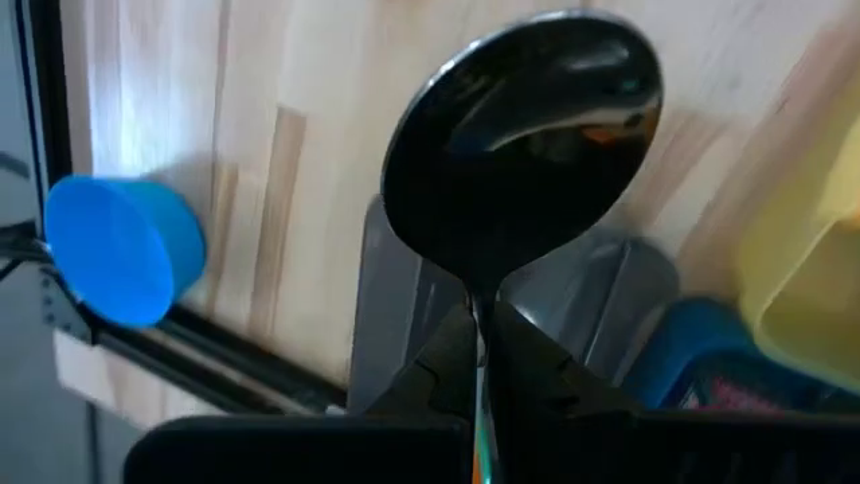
Q1. Planning a pinch grasp on the blue bowl seen at x=124, y=234: how wide is it?
A1. approximately 4.5 in

